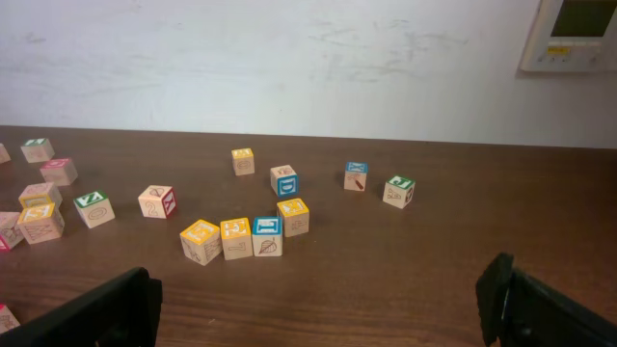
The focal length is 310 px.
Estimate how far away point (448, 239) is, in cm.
37.0
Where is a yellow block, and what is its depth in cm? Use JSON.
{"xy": [292, 207], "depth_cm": 36.8}
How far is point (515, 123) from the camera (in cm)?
60.2
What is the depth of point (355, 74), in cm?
57.5
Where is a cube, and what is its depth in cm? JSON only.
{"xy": [399, 184], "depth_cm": 42.2}
